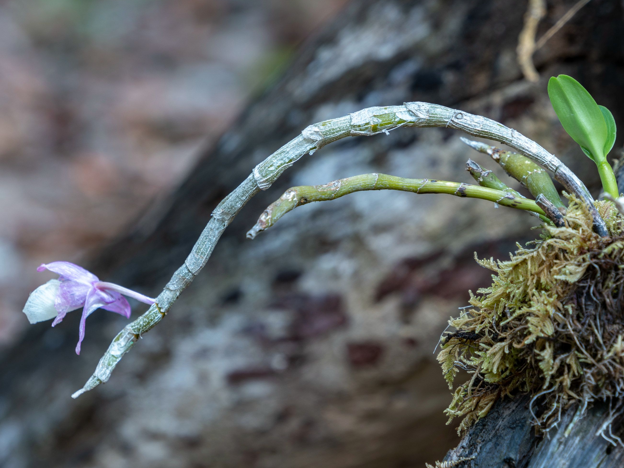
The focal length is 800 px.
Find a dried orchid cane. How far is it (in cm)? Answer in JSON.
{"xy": [313, 143], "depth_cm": 27.7}
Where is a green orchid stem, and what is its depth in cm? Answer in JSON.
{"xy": [384, 183], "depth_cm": 27.7}
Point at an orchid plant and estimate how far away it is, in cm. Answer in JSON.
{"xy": [486, 189], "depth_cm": 28.1}
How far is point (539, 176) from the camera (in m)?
0.291
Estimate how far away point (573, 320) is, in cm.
26.9
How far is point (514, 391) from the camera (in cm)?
29.2
